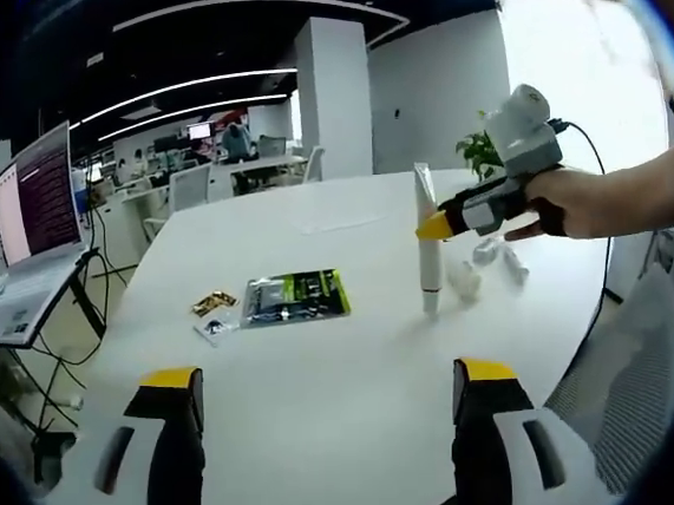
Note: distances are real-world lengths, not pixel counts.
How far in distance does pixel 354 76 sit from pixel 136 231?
3145mm

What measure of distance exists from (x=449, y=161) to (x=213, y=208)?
2871 mm

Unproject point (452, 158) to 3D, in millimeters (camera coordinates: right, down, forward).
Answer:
(1454, -1164, 2741)

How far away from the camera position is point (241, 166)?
7.735 ft

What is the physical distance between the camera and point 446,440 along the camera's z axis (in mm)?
167

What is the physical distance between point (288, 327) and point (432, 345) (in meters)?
0.19

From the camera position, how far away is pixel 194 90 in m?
3.94

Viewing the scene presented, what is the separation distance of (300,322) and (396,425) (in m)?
0.19

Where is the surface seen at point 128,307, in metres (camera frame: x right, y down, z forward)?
(-0.405, 0.109, 0.353)

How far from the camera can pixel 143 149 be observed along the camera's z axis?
423.7 cm

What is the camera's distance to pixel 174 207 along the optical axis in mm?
1417

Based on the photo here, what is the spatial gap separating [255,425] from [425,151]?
355.3 cm

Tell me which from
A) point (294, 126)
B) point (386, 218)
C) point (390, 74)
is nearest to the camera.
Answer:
point (386, 218)

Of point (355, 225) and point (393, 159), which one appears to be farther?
point (393, 159)

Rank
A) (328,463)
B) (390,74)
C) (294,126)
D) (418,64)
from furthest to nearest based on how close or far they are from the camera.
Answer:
(294,126) > (390,74) > (418,64) > (328,463)

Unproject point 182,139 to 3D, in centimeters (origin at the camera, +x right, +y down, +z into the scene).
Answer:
(-328.1, -241.1, 421.2)

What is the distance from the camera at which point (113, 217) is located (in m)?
1.71

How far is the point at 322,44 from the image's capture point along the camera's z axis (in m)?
2.30

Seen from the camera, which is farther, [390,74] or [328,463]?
[390,74]

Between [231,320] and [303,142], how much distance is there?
133.26 inches

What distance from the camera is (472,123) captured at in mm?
2297

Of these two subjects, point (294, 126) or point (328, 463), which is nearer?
point (328, 463)

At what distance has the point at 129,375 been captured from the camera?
220 millimetres
